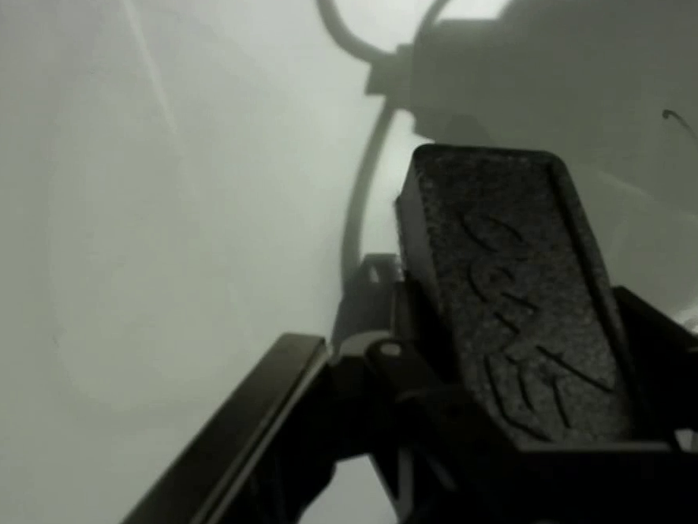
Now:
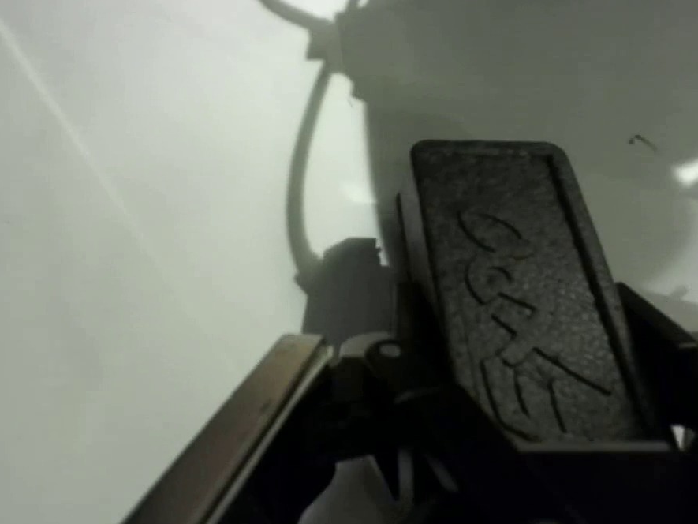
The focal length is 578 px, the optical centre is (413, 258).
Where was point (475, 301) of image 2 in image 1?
moved
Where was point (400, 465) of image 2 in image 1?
on the gripper
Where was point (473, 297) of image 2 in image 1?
moved
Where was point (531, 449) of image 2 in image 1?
on the gripper
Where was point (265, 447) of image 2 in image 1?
on the gripper
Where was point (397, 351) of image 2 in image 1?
on the gripper
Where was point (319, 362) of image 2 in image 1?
on the gripper
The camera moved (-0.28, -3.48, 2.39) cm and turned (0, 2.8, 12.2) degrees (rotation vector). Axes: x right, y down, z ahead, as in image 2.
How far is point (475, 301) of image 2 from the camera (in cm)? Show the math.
Same point in image 1: it moved, so can't triangulate
Estimated depth ~ 14.3 cm
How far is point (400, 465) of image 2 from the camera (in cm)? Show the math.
Same point in image 1: it moves with the camera, so can't triangulate
Estimated depth ~ 11.0 cm
